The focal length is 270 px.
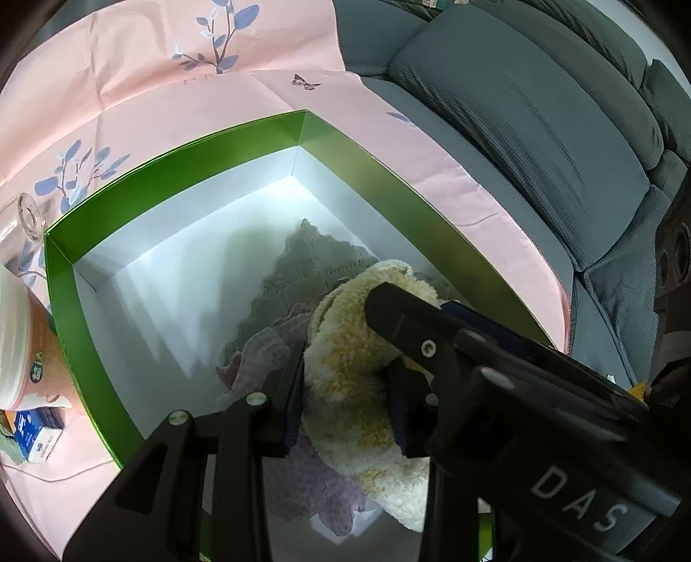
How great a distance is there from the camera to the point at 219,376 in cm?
12.9

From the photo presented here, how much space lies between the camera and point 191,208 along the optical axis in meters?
0.16

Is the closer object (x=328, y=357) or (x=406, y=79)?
(x=328, y=357)

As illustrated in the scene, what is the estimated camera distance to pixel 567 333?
0.28 metres

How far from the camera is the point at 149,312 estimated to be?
0.14m

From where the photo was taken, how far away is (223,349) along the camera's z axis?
0.14m

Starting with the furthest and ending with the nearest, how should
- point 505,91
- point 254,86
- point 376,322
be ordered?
point 505,91
point 254,86
point 376,322

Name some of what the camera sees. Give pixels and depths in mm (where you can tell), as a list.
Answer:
- grey sofa (540,108): 336 mm
- white-lidded jar (17,346)
- small blue carton (37,437)
- fluffy yellow-and-white towel (354,381): 94 mm
- clear glass (28,216)
- lilac knitted cloth (268,350): 126 mm

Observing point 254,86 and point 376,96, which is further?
point 376,96

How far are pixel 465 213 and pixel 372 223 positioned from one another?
17.5 cm

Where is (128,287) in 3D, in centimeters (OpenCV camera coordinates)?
(-14.8, 0.2, 13.5)

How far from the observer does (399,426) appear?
71 mm

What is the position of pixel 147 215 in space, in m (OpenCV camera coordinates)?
(-0.126, -0.043, 0.128)

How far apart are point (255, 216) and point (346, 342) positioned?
137mm

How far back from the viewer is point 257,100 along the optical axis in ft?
0.89

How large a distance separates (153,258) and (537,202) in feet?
1.97

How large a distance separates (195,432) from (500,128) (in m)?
0.59

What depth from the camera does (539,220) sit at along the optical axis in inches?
16.41
